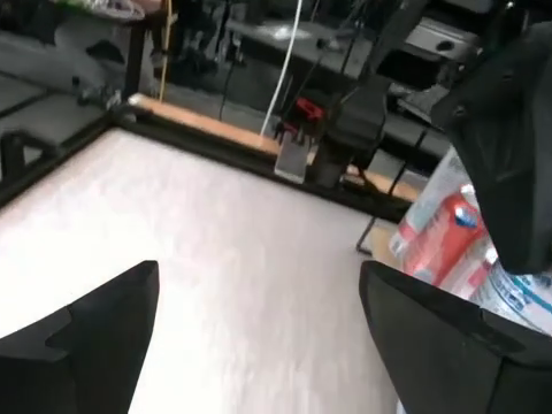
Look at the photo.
**How far across, left or right, is the red aluminium soda can near (453, 230) from the jaws (m)?**
0.191 metres right

**What lateral and vertical jog brings the TCP onto the line toward the silver can near (539, 299) (m)?**
0.157 metres right, then 0.055 metres down

**how far is the silver can near (539, 299) in front of gripper along the direction its pointing
Answer in m.**
0.071 metres

